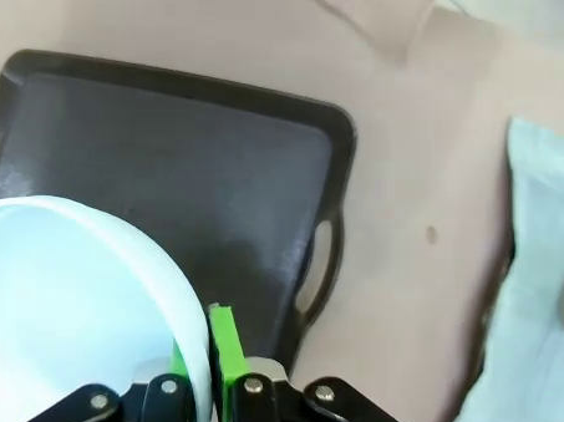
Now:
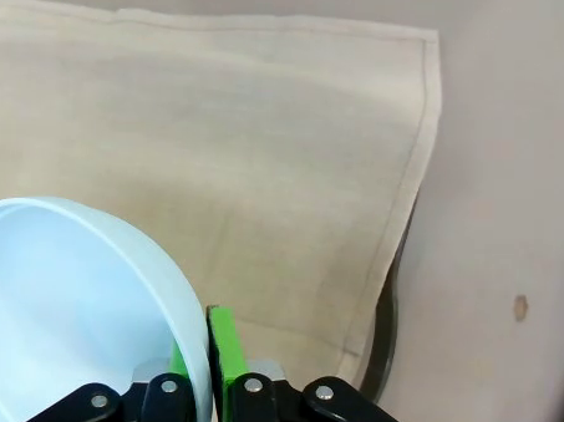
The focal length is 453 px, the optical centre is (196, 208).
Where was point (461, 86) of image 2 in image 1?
[384, 100]
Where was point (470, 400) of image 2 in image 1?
[403, 299]
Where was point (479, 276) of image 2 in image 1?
[400, 215]
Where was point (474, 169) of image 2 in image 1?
[393, 150]
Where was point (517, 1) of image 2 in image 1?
[425, 47]
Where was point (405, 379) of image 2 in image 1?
[357, 282]
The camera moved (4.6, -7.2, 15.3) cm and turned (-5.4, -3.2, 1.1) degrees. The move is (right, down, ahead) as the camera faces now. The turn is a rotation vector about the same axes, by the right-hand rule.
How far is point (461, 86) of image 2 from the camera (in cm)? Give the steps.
Same point in image 1: (384, 100)
Lens distortion: too large to triangulate
Depth ~ 22.7 cm
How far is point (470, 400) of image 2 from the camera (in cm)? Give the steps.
Same point in image 1: (403, 299)
Lens distortion: too large to triangulate
Depth ~ 22.2 cm
